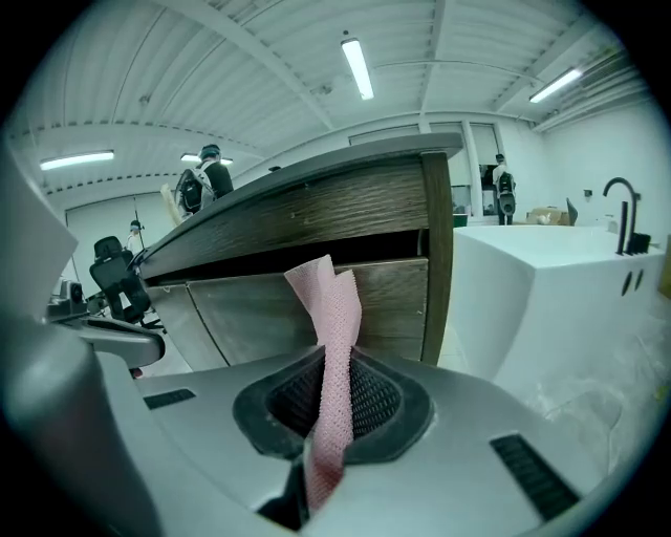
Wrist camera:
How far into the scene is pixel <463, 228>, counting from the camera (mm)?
777 mm.
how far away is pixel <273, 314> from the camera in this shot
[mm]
174 mm.
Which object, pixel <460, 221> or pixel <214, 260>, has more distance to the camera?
Pixel <460, 221>.
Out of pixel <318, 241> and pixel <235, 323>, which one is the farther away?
Pixel <235, 323>.
